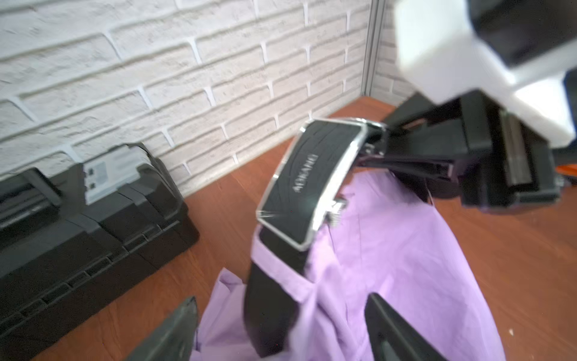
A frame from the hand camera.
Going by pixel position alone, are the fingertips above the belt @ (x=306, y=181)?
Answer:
No.
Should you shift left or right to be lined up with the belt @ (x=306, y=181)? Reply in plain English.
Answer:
To reach the belt @ (x=306, y=181), the hand has to go right.
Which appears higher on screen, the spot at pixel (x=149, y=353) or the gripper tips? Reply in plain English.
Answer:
The gripper tips are higher in the image.
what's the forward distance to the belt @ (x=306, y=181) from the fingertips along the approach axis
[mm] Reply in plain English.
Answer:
The remaining forward travel before the fingers are even with the belt @ (x=306, y=181) is 47 mm.
